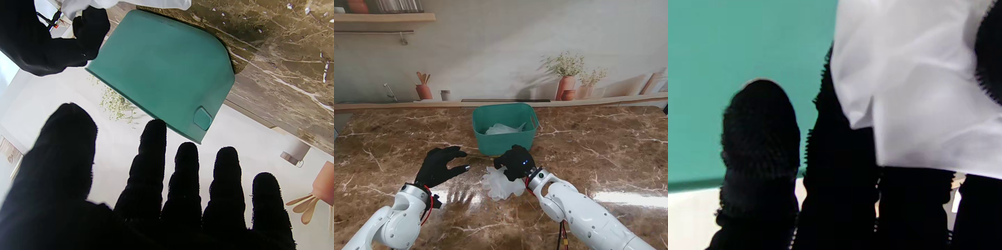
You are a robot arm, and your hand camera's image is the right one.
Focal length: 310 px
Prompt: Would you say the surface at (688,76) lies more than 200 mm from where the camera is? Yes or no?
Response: no

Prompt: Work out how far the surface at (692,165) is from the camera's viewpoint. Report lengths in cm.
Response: Approximately 15.0 cm.

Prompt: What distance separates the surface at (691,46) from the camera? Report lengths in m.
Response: 0.146 m or so.

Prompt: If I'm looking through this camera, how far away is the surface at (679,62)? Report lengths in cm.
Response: Approximately 14.5 cm.

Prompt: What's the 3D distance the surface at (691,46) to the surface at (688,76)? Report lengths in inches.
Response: Straight line: 0.5 in.

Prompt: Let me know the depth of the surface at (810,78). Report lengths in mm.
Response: Roughly 172 mm.

